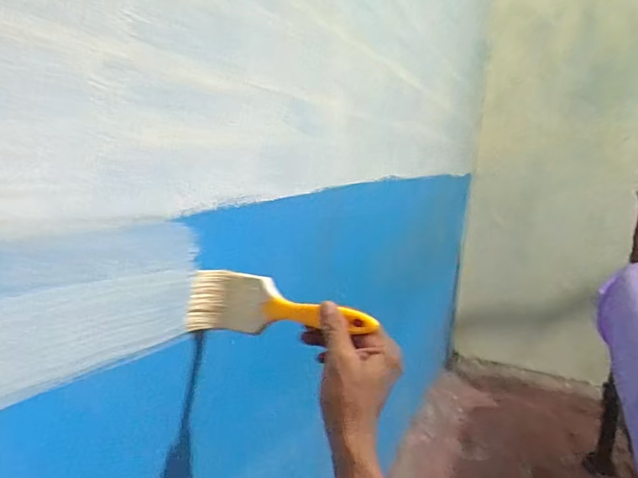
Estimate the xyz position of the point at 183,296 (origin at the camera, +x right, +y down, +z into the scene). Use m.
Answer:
(-0.142, 0.060, 0.523)

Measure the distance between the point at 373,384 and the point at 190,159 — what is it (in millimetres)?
281

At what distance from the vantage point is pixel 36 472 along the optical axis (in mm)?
385

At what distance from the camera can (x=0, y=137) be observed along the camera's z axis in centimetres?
32.8

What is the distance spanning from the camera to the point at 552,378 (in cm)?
219.4

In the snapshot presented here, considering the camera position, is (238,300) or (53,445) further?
(238,300)

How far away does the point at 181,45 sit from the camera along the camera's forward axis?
0.473m

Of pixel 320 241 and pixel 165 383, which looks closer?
pixel 165 383

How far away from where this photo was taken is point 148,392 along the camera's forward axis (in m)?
0.488

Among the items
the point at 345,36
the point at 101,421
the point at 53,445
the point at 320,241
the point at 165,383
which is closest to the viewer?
the point at 53,445

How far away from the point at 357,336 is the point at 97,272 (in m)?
0.231

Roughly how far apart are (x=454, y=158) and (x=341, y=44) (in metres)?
1.172

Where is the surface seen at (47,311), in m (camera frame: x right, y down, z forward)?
(-0.204, 0.055, 0.377)

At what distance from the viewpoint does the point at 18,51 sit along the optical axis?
0.328 m

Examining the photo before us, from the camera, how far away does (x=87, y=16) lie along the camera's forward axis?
1.224ft

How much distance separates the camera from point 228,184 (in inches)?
22.32

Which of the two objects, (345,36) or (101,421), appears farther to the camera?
(345,36)

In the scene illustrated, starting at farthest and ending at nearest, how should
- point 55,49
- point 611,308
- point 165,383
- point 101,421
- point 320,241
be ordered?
1. point 611,308
2. point 320,241
3. point 165,383
4. point 101,421
5. point 55,49

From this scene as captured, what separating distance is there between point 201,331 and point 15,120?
0.952ft

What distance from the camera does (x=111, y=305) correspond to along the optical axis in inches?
16.97

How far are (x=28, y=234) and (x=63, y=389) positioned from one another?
13.0cm

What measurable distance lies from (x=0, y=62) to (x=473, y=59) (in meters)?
1.683

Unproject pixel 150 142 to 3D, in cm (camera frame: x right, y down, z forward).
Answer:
(-15.2, -8.8, 45.4)
